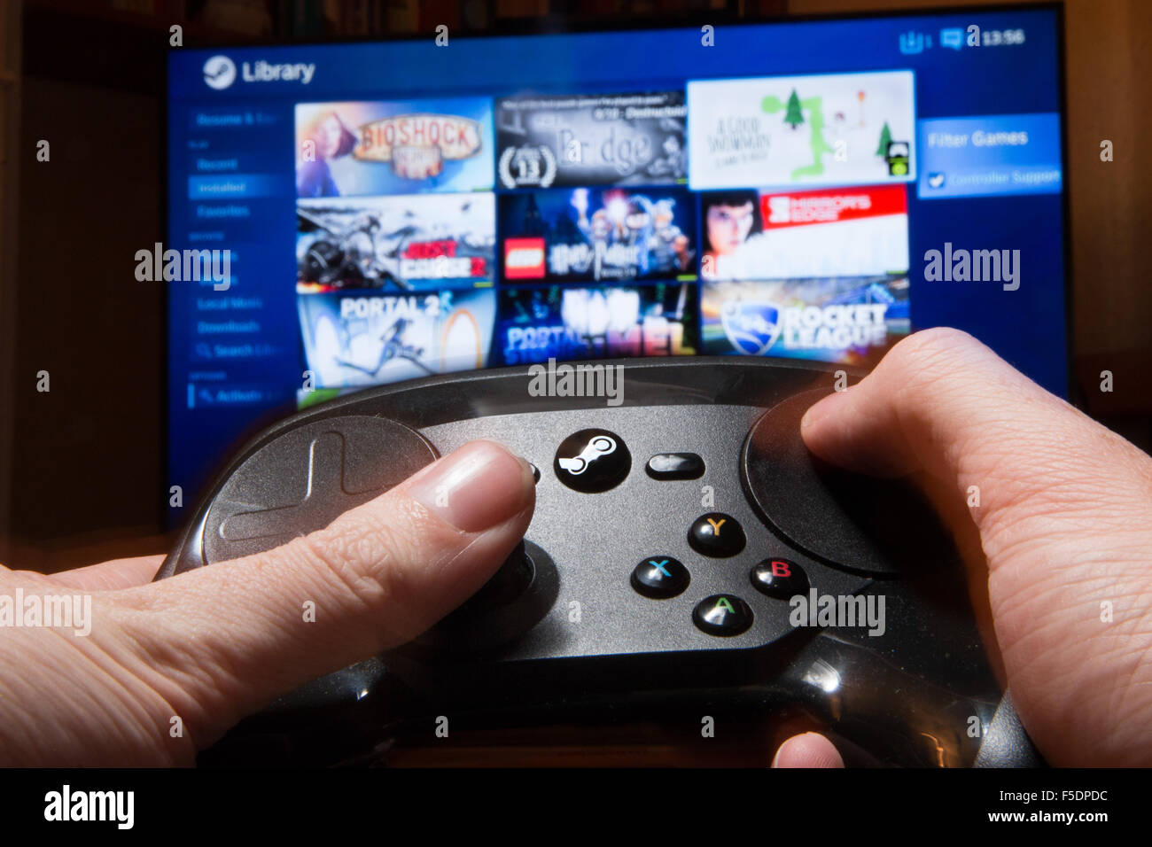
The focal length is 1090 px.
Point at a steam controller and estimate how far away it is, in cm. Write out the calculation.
Location: (634, 571)
Edges: (191, 524), (972, 613)
Size in the image = √((972 - 191)² + (613 - 524)²) = 786 px
Actual size ≈ 14.2 cm
Distance from the camera = focal length × actual size / size in the image = 1090 × 14.2 / 786 = 19.7 cm
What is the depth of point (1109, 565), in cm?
17.4
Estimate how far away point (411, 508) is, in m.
0.181
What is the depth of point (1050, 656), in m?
0.177
